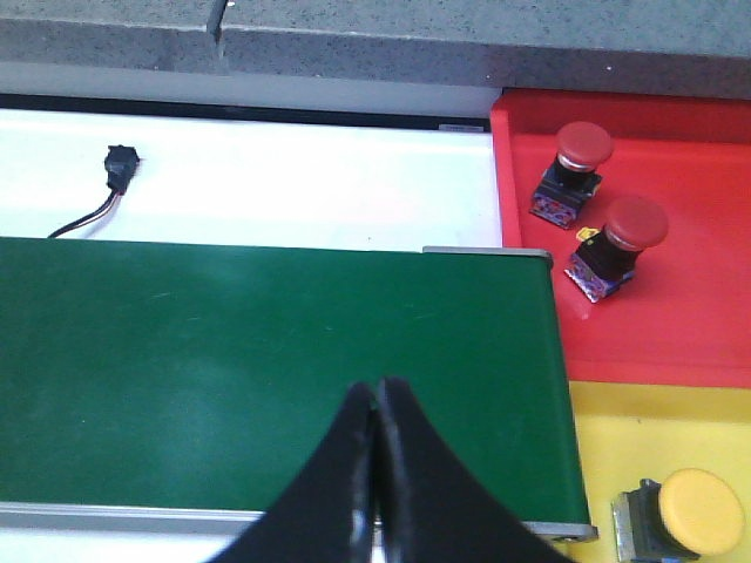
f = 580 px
Vertical direction in the photo, the red tray at pixel (674, 327) to the smooth yellow plastic button at pixel (699, 507): down.
Vertical direction in the photo, the red button at pixel (584, 143) to the red tray at pixel (674, 327): down.
Camera depth of the red tray at pixel (674, 327) relative to the smooth yellow plastic button at pixel (699, 507): farther.
Sliding the yellow tray at pixel (640, 431) over to the red button at pixel (584, 143) would move it in the image in this vertical direction: up.
